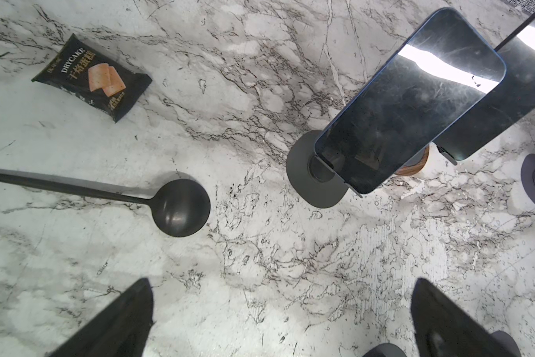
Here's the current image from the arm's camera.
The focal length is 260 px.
- TCP centering move for the snack packet (centimetres; positive means right and up): (-16.2, 2.8)
- the black spoon lateral position vs fingertips (centimetres; positive means right): -8.7
- the black spoon approach-axis distance ahead of gripper (centimetres): 11.9
- the snack packet distance along gripper axis (centimetres): 16.5
